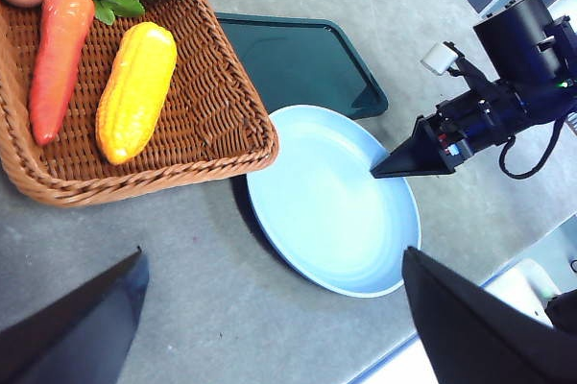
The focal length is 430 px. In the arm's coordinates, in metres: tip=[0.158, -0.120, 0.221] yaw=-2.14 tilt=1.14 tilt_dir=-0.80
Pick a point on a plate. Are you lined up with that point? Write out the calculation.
Plate: at (333, 204)
Spot straight below the gripper: below the image
Gap right in the image: about 0.160 m
Gap up in the image: about 0.197 m
Image right, in the arm's axes = (cos(yaw), sin(yaw)) = (cos(-2.14), sin(-2.14)) = (-0.539, -0.842)
Image up, in the arm's axes = (-sin(yaw), cos(yaw)) = (0.842, -0.539)
Move = gap right * image right + gap up * image up = 0.160 * (-0.539, -0.842) + 0.197 * (0.842, -0.539) = (0.080, -0.241) m
New position = tip + move = (0.158, -0.120) + (0.080, -0.241) = (0.238, -0.361) m
Distance to move = sqrt(0.080^2 + (-0.241)^2) = 0.254 m
Lined up (within 0.02 m)? 0.254 >= 0.02, so no
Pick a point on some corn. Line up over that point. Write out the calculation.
Corn: at (134, 91)
Spot straight below the gripper: below the image
Gap right in the image: about -0.052 m
Gap up in the image: about 0.193 m
Image right, in the arm's axes = (cos(yaw), sin(yaw)) = (cos(-2.14), sin(-2.14)) = (-0.539, -0.842)
Image up, in the arm's axes = (-sin(yaw), cos(yaw)) = (0.842, -0.539)
Move = gap right * image right + gap up * image up = -0.052 * (-0.539, -0.842) + 0.193 * (0.842, -0.539) = (0.191, -0.060) m
New position = tip + move = (0.158, -0.120) + (0.191, -0.060) = (0.349, -0.180) m
Distance to move = sqrt(0.191^2 + (-0.060)^2) = 0.200 m
Already lined up (within 0.02 m)? 0.200 >= 0.02, so no
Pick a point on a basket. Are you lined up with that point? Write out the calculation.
Basket: at (217, 107)
Spot straight below the gripper: below the image
Gap right in the image: about 0.017 m
Gap up in the image: about 0.233 m
Image right, in the arm's axes = (cos(yaw), sin(yaw)) = (cos(-2.14), sin(-2.14)) = (-0.539, -0.842)
Image up, in the arm's axes = (-sin(yaw), cos(yaw)) = (0.842, -0.539)
Move = gap right * image right + gap up * image up = 0.017 * (-0.539, -0.842) + 0.233 * (0.842, -0.539) = (0.187, -0.140) m
New position = tip + move = (0.158, -0.120) + (0.187, -0.140) = (0.345, -0.260) m
Distance to move = sqrt(0.187^2 + (-0.140)^2) = 0.234 m
Lined up (within 0.02 m)? 0.234 >= 0.02, so no
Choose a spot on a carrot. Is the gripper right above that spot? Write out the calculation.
Carrot: at (60, 59)
Spot straight below the gripper: below the image
Gap right in the image: about -0.109 m
Gap up in the image: about 0.211 m
Image right, in the arm's axes = (cos(yaw), sin(yaw)) = (cos(-2.14), sin(-2.14)) = (-0.539, -0.842)
Image up, in the arm's axes = (-sin(yaw), cos(yaw)) = (0.842, -0.539)
Move = gap right * image right + gap up * image up = -0.109 * (-0.539, -0.842) + 0.211 * (0.842, -0.539) = (0.236, -0.022) m
New position = tip + move = (0.158, -0.120) + (0.236, -0.022) = (0.394, -0.142) m
Distance to move = sqrt(0.236^2 + (-0.022)^2) = 0.237 m
Lined up (within 0.02 m)? 0.237 >= 0.02, so no
